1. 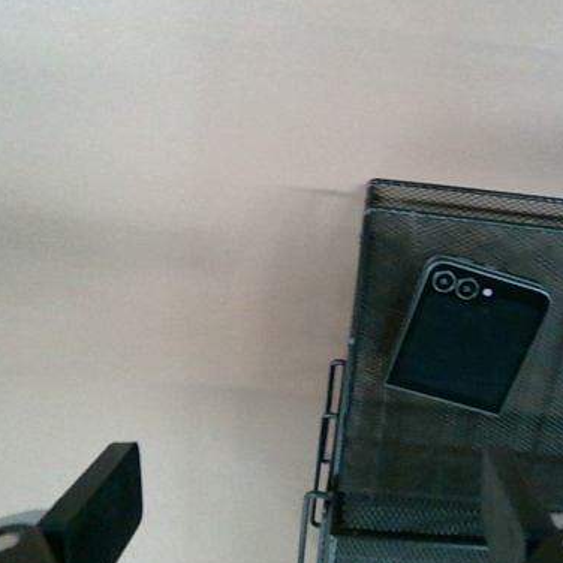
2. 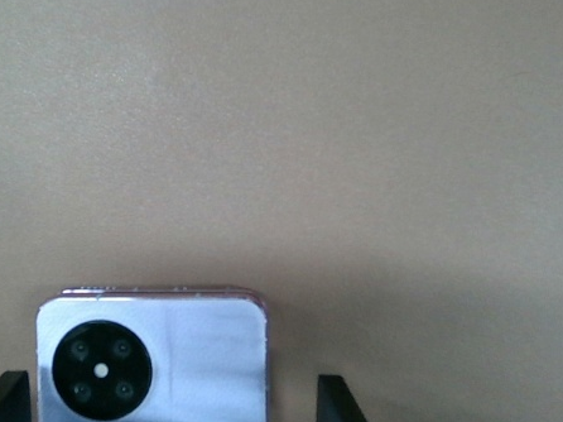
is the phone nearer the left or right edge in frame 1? Right
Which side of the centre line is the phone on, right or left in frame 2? Left
